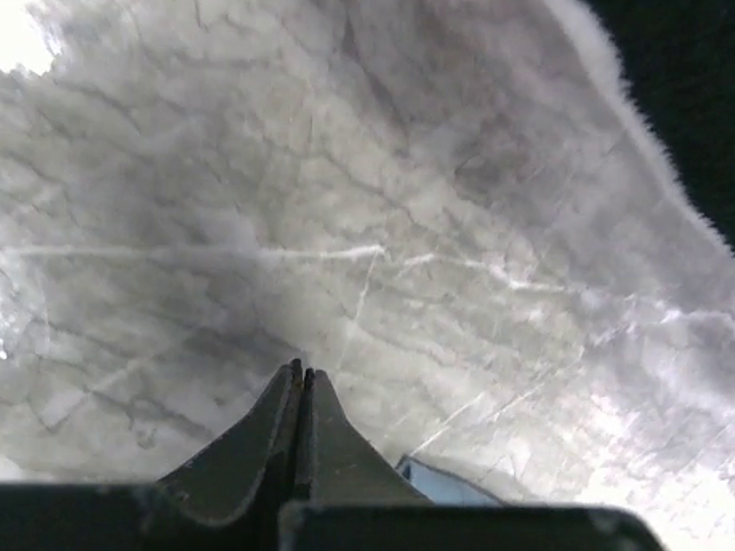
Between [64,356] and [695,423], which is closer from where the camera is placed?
[64,356]

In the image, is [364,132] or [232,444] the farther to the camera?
[364,132]

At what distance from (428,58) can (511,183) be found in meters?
0.040

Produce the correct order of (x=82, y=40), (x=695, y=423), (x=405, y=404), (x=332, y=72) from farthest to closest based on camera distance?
(x=695, y=423) → (x=405, y=404) → (x=332, y=72) → (x=82, y=40)

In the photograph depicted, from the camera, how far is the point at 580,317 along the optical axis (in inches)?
7.50

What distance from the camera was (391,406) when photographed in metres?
0.171

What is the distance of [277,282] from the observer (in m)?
0.150

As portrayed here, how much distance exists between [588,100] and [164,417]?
0.137m

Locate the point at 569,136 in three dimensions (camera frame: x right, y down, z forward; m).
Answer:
(0.054, -0.037, 0.174)

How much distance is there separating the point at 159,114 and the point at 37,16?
0.092 ft

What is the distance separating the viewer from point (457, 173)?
0.163 m

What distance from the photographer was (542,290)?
7.18 inches

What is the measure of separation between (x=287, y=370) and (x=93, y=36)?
0.080 meters

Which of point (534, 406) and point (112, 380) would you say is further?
point (534, 406)

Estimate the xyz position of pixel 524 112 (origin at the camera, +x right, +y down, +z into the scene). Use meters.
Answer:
(0.040, -0.042, 0.166)

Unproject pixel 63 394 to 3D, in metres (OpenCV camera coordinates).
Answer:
(-0.068, 0.027, 0.135)

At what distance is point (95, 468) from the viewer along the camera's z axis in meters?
0.142

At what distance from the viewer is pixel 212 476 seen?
80 millimetres

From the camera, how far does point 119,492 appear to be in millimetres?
32

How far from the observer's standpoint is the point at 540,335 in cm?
18.6

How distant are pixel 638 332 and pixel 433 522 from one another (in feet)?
0.619

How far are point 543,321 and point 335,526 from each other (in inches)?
6.40

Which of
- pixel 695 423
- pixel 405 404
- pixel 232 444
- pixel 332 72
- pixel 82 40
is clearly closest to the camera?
pixel 232 444
